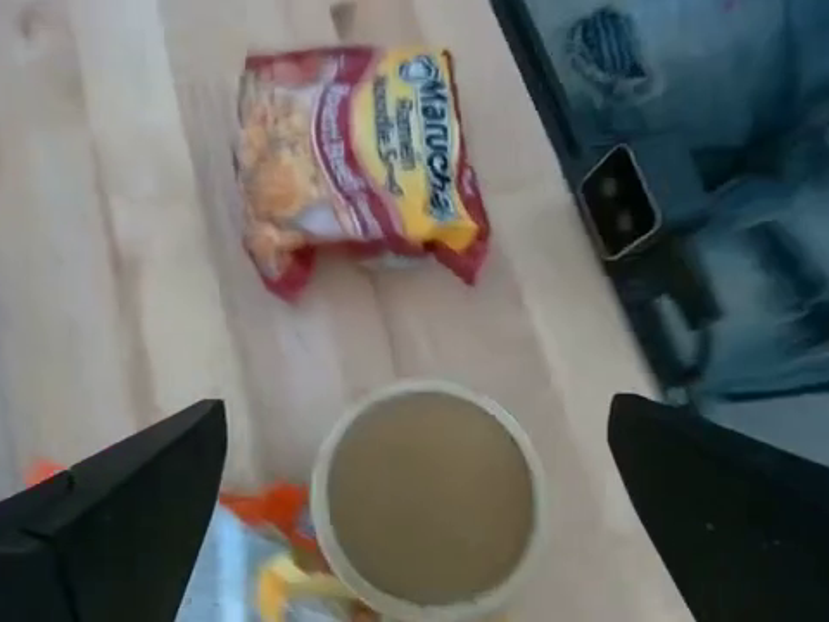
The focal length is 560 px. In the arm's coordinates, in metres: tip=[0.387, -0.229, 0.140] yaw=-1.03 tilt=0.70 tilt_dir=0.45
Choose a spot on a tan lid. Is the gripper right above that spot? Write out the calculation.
Tan lid: pixel (429, 493)
Where the gripper would land: (397, 433)
Offset right in the picture ≈ 0.007 m
Offset up in the picture ≈ -0.014 m
Picture right, in the arm's axes = (cos(yaw), sin(yaw)) = (cos(-1.03), sin(-1.03)) = (0.515, -0.857)
Picture up, in the arm's axes = (-sin(yaw), cos(yaw)) = (0.857, 0.515)
Move = offset right · picture right + offset up · picture up = 0.007 · (0.515, -0.857) + (-0.014) · (0.857, 0.515) = (-0.008, -0.013) m
New position = tip + move = (0.387, -0.229) + (-0.008, -0.013) = (0.379, -0.242) m
Distance to move = √((-0.008)² + (-0.013)²) = 0.015 m
Lined up (within 0.02 m)? 0.015 < 0.02, so yes
